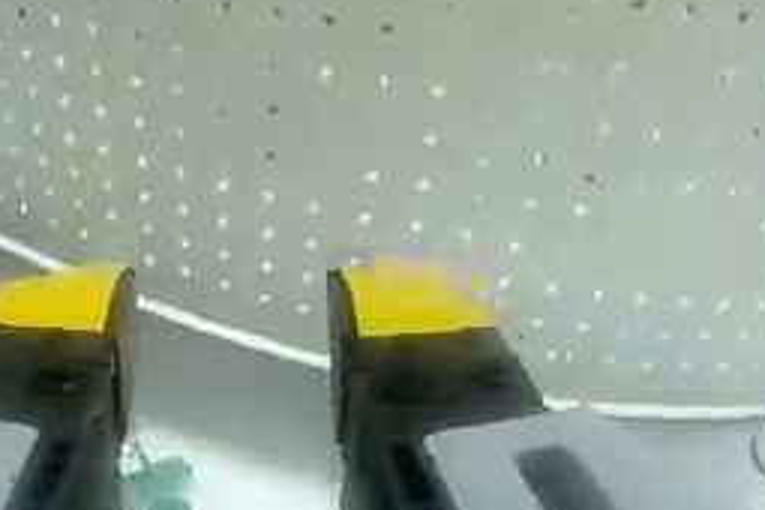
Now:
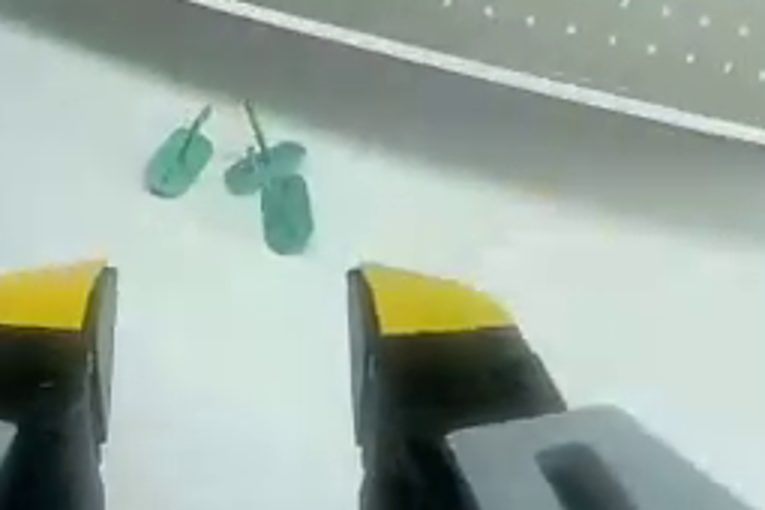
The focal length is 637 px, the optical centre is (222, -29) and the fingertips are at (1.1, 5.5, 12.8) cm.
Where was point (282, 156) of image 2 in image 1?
[168, 473]
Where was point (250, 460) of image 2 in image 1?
out of view
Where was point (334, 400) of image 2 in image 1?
out of view
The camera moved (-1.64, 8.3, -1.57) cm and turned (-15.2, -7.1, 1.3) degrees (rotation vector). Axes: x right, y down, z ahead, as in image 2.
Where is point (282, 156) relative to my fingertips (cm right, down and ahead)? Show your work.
Match in image 1: (168, 473)
Lens distortion: too large to triangulate
Depth ≈ 32.7 cm
Right of the camera ≈ 3.2 cm
Down from the camera ≈ 9.8 cm
From the fingertips = (right, down, depth) - fingertips = (3.2, 9.8, 32.7) - (1.1, 5.5, 12.8) = (2.1, 4.3, 19.9) cm
If I closed now, would that point be between the fingertips? no
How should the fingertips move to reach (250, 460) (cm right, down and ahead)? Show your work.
Match in image 1: out of view, so can't triangulate
Depth ≈ 19.1 cm
Right of the camera ≈ 1.1 cm
Down from the camera ≈ 18.8 cm
From the fingertips = (right, down, depth) - fingertips = (1.1, 18.8, 19.1) - (1.1, 5.5, 12.8) = (0.0, 13.3, 6.3) cm
If I closed now, would that point be between the fingertips? no
